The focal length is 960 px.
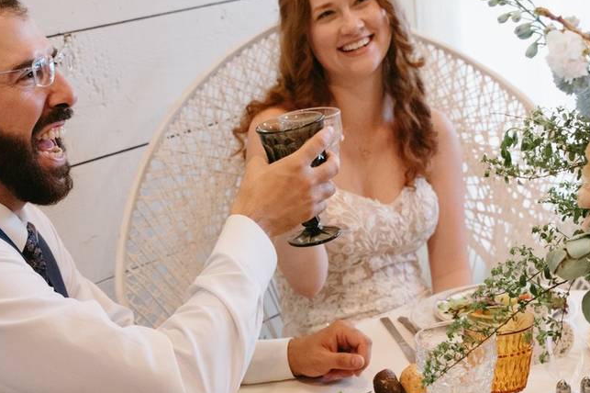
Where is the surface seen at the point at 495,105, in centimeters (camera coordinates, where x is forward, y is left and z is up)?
(250, -52, 24)

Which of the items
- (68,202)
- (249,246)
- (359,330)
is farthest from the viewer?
(68,202)

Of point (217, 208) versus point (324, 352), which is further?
point (217, 208)

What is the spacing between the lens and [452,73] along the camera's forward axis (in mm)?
2540

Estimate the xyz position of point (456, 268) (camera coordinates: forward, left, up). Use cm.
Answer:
(243, -40, -18)

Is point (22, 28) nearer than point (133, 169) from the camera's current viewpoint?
Yes

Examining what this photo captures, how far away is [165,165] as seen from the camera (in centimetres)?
233

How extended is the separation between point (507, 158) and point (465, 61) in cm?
143

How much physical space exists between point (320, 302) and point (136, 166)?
1.97 feet

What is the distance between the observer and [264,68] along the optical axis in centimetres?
254

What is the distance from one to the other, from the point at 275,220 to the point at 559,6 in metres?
2.03

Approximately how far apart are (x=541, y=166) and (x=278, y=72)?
1461 millimetres

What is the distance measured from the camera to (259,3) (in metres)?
2.78

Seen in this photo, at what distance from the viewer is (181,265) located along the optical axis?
7.62 feet

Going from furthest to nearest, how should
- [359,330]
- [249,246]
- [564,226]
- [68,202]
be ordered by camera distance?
1. [68,202]
2. [359,330]
3. [249,246]
4. [564,226]

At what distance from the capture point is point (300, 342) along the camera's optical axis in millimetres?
1658

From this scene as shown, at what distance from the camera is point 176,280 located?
7.60ft

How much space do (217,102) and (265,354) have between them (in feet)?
2.99

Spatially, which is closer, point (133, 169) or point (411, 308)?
point (411, 308)

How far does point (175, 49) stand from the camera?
2.57 metres

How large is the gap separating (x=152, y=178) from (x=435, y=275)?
2.49 ft

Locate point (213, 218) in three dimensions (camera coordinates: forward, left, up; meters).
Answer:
(2.37, 0.20, -0.05)

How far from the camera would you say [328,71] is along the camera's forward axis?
2.50 metres
